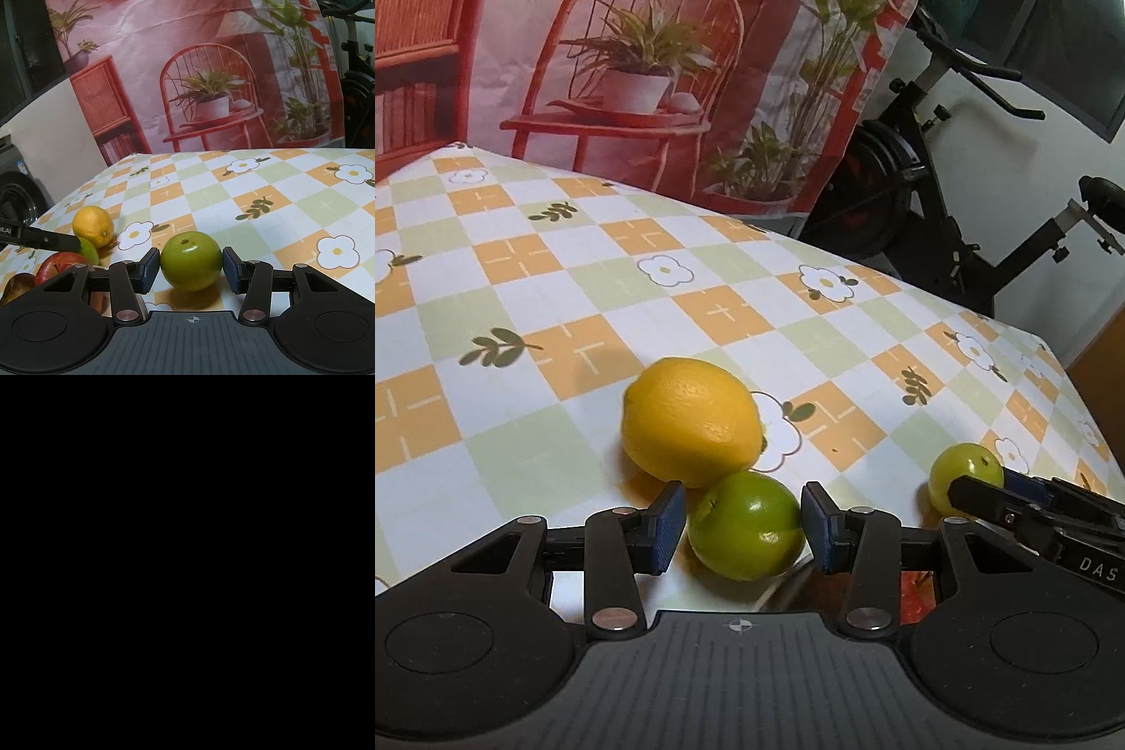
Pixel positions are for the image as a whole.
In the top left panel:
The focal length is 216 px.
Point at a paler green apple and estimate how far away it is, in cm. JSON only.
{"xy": [191, 260], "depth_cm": 13.1}
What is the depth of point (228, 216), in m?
0.247
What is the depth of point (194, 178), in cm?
37.0
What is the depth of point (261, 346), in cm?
4.3
